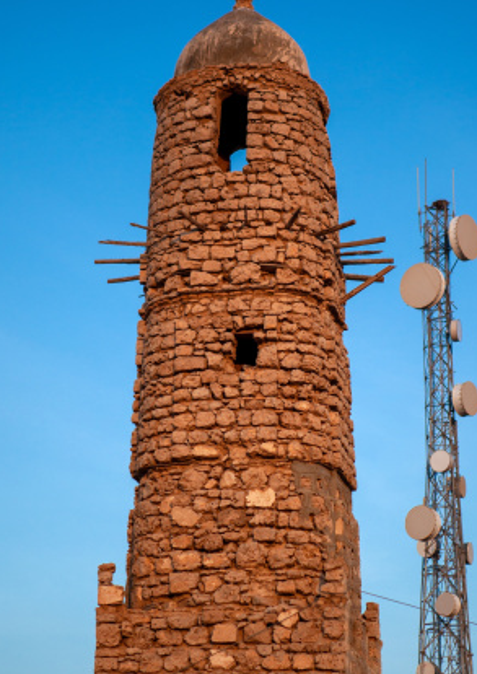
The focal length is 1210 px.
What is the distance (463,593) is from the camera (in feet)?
76.3

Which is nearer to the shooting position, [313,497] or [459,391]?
[313,497]

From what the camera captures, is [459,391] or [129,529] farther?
[459,391]

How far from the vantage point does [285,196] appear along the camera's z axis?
1194 centimetres

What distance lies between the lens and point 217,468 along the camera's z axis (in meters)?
10.9

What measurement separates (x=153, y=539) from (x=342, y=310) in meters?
3.13

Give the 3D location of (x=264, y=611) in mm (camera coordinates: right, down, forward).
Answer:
(222, 2340, 10297)

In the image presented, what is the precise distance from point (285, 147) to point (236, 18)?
192cm

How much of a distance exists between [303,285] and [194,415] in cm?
169

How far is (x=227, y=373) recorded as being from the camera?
36.9ft

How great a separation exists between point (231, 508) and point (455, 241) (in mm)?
13901

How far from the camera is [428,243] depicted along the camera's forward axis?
25392 millimetres

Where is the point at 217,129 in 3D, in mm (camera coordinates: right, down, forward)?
(-218, -2137, 12476)

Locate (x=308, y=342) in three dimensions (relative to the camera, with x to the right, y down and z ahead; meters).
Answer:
(0.66, 0.05, 11.46)

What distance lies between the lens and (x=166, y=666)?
402 inches

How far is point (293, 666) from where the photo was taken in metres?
10.1

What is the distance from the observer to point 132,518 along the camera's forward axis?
11.3 metres

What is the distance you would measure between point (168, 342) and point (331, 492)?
2.09 meters

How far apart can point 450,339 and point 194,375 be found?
14879 millimetres

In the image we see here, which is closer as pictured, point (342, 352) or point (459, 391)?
point (342, 352)

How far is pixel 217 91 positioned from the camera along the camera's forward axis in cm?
1252
